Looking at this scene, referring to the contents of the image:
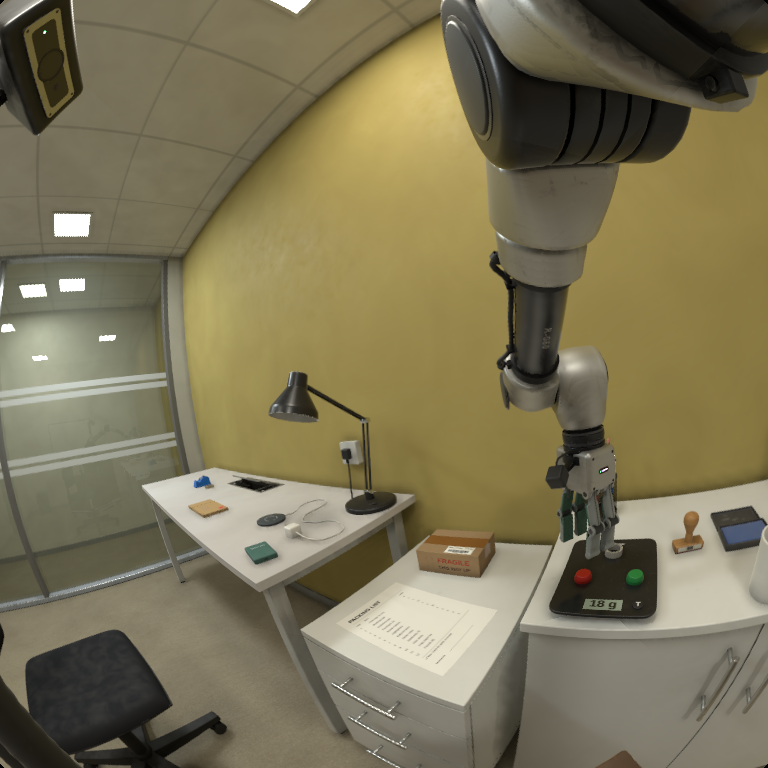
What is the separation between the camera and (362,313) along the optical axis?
1111mm

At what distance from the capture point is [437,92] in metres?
0.80

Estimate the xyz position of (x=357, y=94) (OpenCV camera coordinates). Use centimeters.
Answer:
(-11.4, -125.0, 101.2)

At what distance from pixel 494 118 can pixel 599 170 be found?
0.09m

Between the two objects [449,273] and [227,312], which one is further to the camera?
[227,312]

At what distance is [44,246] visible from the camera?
4.316 ft

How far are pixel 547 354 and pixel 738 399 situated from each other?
0.66m

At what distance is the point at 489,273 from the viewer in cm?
81.4

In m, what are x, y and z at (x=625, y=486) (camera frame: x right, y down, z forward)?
(0.603, 0.256, 0.629)

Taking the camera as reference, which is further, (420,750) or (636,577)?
(420,750)

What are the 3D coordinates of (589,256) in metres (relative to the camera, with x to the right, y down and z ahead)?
(0.499, -0.309, 0.640)

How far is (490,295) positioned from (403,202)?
0.44m

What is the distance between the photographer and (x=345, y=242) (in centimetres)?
113.0

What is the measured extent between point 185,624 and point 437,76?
281.3 cm

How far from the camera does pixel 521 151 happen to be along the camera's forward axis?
10.5 centimetres

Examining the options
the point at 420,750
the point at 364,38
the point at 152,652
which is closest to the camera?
the point at 420,750

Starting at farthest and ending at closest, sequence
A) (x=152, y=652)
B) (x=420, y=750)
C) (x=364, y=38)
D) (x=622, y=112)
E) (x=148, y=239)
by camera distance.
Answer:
1. (x=148, y=239)
2. (x=152, y=652)
3. (x=364, y=38)
4. (x=420, y=750)
5. (x=622, y=112)

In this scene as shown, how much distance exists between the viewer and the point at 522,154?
0.11 meters

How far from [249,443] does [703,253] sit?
2105mm

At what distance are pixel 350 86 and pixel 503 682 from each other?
208.2cm

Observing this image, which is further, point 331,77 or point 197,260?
point 197,260

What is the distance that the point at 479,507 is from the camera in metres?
0.90

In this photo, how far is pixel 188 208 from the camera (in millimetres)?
1774
